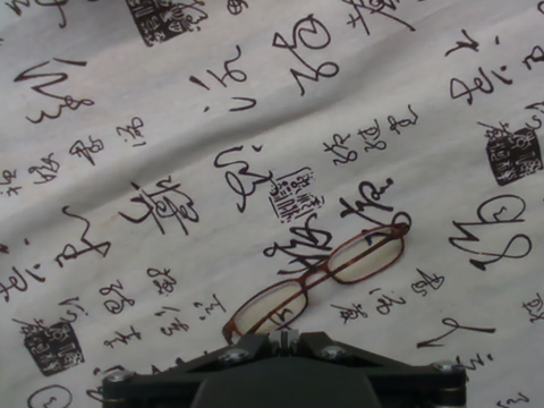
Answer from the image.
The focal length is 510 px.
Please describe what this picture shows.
A pair of glasses with a reddish-brown frame lies on a pale, wrinkled surface covered in black calligraphy-style writing and seal marks, with a dark gripper at the bottom edge.
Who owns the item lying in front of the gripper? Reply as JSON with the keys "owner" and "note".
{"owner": null, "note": "The photo can't show who owns it."}
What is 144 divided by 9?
It's 16.
How far is it from point (158, 104) over to the printed cloth near (154, 135) (centimetres)?
1.9 centimeters.
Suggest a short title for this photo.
Glasses on calligraphy-patterned cloth
